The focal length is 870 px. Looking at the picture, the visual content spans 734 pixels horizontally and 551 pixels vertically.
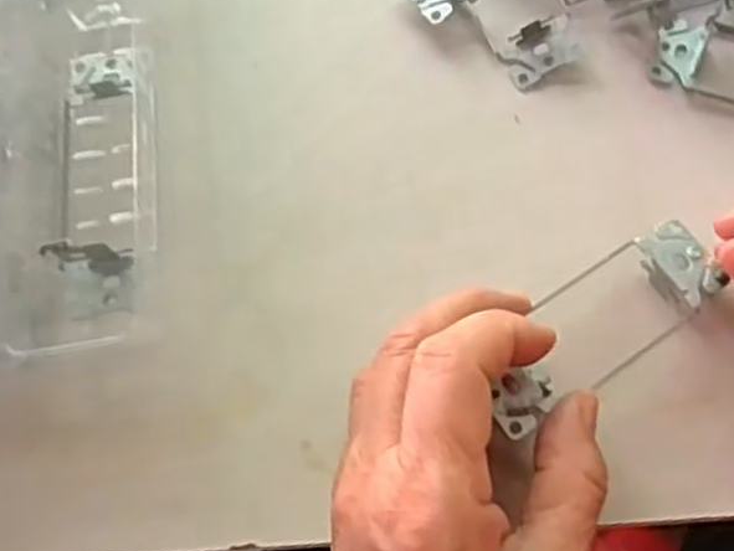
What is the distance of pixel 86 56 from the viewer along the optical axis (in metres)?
0.35

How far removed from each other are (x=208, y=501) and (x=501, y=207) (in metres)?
0.16

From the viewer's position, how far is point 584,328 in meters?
0.34

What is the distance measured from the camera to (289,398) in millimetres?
340

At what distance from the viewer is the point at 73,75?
1.142 feet

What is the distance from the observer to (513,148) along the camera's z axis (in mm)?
356

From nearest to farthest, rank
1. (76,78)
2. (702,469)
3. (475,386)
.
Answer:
(475,386) < (702,469) < (76,78)

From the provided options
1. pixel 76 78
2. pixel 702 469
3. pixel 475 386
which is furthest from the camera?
pixel 76 78

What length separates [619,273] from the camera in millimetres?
336

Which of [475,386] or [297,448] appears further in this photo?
[297,448]

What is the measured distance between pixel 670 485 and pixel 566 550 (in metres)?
0.06

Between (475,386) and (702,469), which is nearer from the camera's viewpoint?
(475,386)

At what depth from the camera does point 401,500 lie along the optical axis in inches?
10.13

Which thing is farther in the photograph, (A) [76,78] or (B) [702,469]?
(A) [76,78]

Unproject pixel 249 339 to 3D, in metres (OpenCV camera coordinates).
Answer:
(-0.045, 0.024, 0.345)

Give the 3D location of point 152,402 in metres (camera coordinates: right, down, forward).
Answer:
(-0.081, 0.047, 0.342)

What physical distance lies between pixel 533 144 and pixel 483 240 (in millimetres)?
46

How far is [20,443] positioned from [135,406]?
0.04 metres

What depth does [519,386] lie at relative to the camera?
30.2cm

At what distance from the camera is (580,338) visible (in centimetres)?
33.6

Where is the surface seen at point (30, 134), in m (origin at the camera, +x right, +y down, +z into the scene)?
(-0.126, -0.053, 0.331)

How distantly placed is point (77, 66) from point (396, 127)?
0.13m

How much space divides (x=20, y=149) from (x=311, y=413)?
14.6 cm
